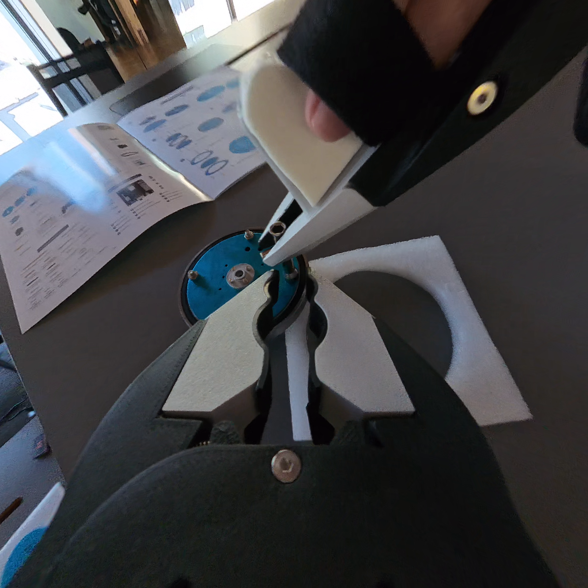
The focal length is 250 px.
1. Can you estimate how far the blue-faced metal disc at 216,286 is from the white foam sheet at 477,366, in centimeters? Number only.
16.4
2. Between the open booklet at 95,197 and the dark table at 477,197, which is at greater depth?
open booklet
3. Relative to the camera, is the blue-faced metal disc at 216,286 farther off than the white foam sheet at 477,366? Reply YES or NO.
YES
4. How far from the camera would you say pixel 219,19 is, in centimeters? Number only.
303.9
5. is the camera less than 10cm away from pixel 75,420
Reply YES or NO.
NO
